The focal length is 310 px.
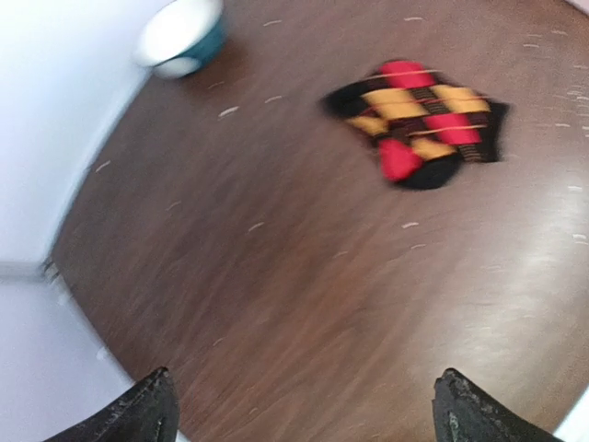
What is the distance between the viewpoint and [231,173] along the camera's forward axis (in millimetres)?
328

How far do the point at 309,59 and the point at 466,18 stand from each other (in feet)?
0.673

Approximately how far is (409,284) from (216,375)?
0.743 feet

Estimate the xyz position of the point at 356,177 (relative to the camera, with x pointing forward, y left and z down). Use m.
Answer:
(0.296, -0.052, -0.051)

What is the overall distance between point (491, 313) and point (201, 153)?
35.5 centimetres

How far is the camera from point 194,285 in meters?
0.326

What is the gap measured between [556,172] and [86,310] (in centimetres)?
61.8

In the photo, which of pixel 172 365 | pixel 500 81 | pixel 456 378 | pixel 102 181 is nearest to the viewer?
pixel 456 378

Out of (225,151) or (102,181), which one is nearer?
(225,151)

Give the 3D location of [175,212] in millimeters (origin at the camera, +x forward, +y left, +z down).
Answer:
(341, 149, -21)

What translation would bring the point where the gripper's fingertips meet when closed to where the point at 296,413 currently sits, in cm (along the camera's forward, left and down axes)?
(19.2, 0.7, 13.8)

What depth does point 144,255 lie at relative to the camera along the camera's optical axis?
347 millimetres

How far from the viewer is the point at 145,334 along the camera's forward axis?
0.336m

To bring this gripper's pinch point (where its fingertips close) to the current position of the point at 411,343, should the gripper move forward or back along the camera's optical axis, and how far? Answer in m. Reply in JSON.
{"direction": "forward", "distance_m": 0.174}

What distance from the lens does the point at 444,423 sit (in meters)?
0.082

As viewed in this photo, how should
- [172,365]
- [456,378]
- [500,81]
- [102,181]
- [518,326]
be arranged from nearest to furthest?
[456,378]
[518,326]
[500,81]
[172,365]
[102,181]

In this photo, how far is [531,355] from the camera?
9.26 inches

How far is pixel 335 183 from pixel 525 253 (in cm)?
20.4

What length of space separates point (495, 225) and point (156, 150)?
15.65 inches

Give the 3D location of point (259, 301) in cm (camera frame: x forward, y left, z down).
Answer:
(30.6, 4.4, 7.2)

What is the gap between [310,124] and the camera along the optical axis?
1.026 feet

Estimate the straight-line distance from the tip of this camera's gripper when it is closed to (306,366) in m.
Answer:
0.212

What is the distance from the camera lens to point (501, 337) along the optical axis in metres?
0.246

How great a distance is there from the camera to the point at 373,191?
0.291 meters

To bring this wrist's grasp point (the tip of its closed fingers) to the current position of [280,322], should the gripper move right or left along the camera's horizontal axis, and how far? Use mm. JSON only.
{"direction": "left", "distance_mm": 23}

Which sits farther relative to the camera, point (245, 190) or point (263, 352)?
point (245, 190)

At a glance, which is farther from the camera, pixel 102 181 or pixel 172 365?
pixel 102 181
